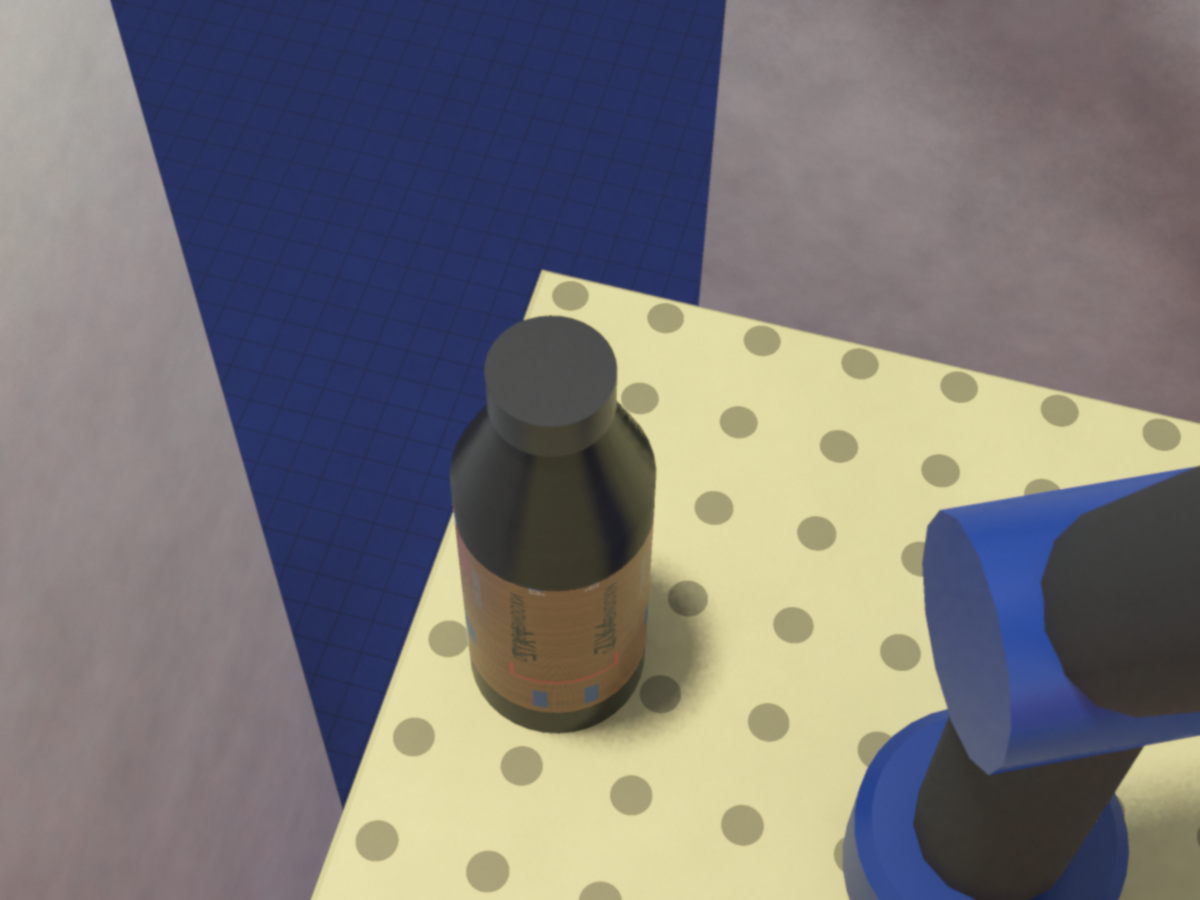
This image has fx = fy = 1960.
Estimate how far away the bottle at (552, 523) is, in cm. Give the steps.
True span ~ 4.8 cm
Edges: (454, 519), (652, 529)
Span in pixels = sqrt((652 - 454)**2 + (529 - 519)**2) = 198 px
Distance = focal length * true span / span in pixels = 1960 * 4.8 / 198 = 47.5 cm
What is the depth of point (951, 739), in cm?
45.3
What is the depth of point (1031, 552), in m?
0.378
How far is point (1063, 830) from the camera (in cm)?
44.8
